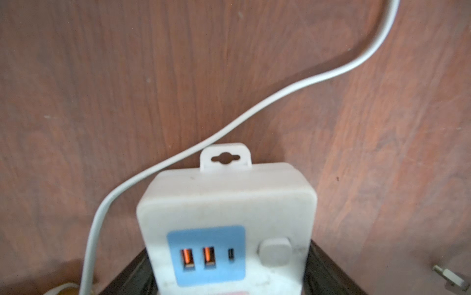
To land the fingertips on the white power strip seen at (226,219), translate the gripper 3 mm left, 31 mm up and 13 mm back.
